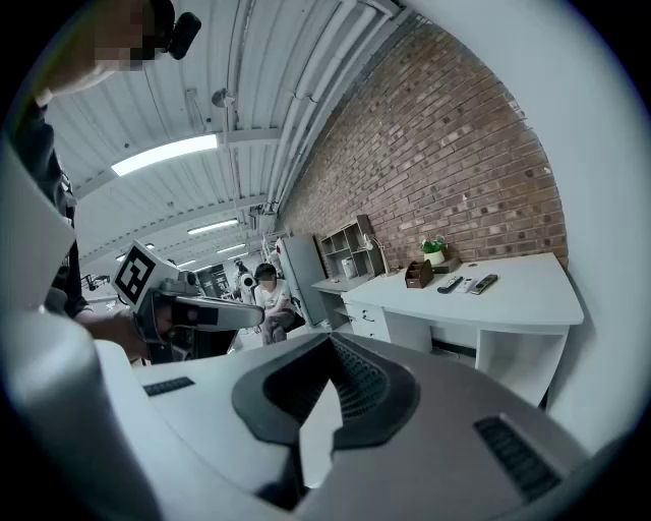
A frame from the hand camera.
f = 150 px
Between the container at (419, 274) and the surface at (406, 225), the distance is 540 mm.
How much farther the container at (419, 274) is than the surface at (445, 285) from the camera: 132 mm.
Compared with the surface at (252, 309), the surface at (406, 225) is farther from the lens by 970 mm.
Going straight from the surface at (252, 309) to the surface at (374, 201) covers 1404 mm.
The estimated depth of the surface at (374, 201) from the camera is 1331 mm.
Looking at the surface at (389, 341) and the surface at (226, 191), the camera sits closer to the surface at (389, 341).
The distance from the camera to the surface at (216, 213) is 2965 mm.
